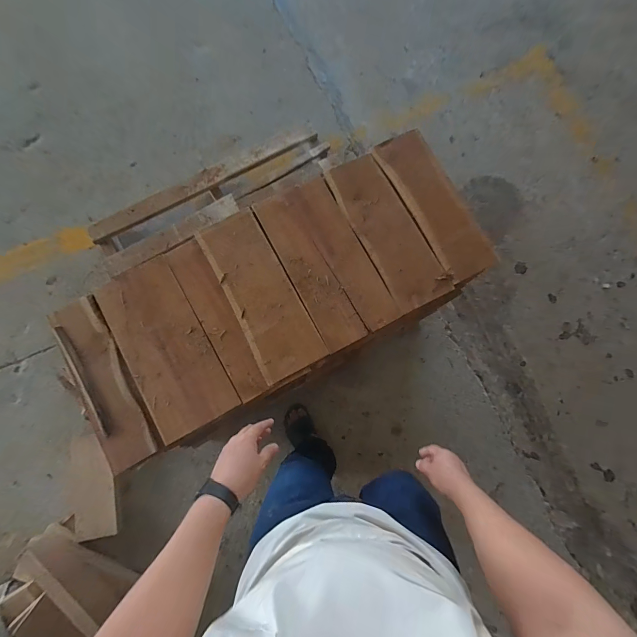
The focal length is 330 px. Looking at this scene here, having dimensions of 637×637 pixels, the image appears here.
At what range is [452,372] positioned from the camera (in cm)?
139.4

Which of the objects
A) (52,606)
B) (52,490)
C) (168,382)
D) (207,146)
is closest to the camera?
(168,382)

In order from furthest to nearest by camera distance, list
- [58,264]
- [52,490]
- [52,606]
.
1. [58,264]
2. [52,490]
3. [52,606]

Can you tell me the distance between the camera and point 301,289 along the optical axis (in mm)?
950

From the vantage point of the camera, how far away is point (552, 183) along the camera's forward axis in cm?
159.3

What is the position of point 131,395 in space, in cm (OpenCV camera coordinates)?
(-52.3, 21.5, 92.2)

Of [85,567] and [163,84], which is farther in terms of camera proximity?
[163,84]

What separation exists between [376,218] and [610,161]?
1.553 metres

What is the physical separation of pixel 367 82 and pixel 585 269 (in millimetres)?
1443

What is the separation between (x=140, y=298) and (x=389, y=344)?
3.054 feet

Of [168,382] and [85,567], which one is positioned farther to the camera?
[85,567]

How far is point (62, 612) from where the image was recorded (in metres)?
1.111

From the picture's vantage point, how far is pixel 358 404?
4.394 feet

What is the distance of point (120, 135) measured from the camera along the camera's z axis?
5.065ft

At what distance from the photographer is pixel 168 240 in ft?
4.358

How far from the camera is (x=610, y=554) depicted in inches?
50.09

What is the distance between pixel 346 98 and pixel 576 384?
5.711 ft

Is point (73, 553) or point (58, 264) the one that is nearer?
point (73, 553)

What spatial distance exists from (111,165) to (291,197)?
112.7 centimetres

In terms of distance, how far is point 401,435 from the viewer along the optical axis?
135.1cm

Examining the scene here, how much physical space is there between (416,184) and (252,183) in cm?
74.8

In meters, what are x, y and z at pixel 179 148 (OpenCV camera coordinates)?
(-0.655, -0.800, 1.565)

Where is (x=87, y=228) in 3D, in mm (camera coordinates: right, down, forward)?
(-984, -381, 1409)
